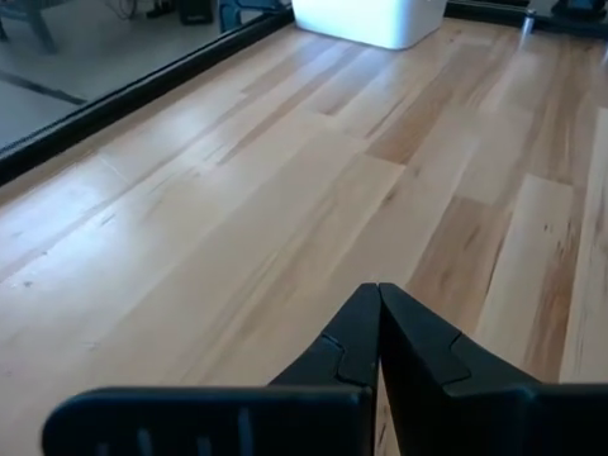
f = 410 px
Query: Where along the depth axis is the point at <551, 94>, counting from the camera? Reply in plain English.
Result: Looking through the camera, the point at <551, 94> is about 396 millimetres away.
Query: Camera distance of the point at <405, 39>? Reply in plain English.
Result: From the viewpoint of this photo, the point at <405, 39> is 496 millimetres away.
Query: Need the camera-distance difference: the point at <468, 164> minus the point at <152, 281>. Reply in plain English.
Result: The offset in depth of the point at <468, 164> relative to the point at <152, 281> is 63 millimetres.
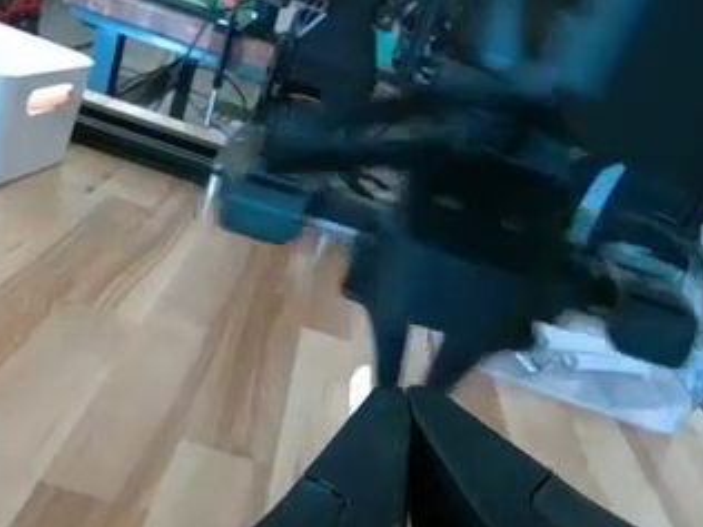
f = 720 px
Query: Where along the depth axis is the point at <370, 428>, counting from the camera? Reply in plain English.
Result: Looking through the camera, the point at <370, 428> is about 86 millimetres away.
Query: Camera distance of the point at <423, 514>? Reply in plain English.
Result: From the viewpoint of this photo, the point at <423, 514> is 85 millimetres away.
Query: Need the camera-distance difference: the point at <90, 256> minus the point at <406, 403>. Reply in plain English.
Result: The offset in depth of the point at <90, 256> relative to the point at <406, 403> is 358 millimetres.
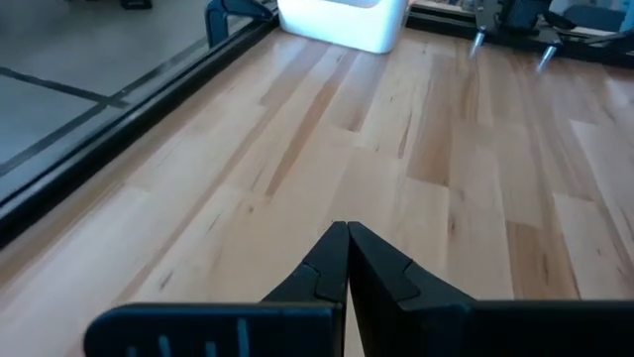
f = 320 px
Query: Where along the depth axis is the point at <238, 288>, counting from the camera? Reply in plain English.
Result: Looking through the camera, the point at <238, 288> is about 200 millimetres away.
Query: Camera distance of the point at <75, 283>? Reply in plain English.
Result: From the viewpoint of this photo, the point at <75, 283> is 194 millimetres away.
Query: Need the camera-distance difference: the point at <108, 109> minus the point at <152, 185>. Reply in plain English.
Result: The offset in depth of the point at <108, 109> relative to the point at <152, 185> is 1571 millimetres.
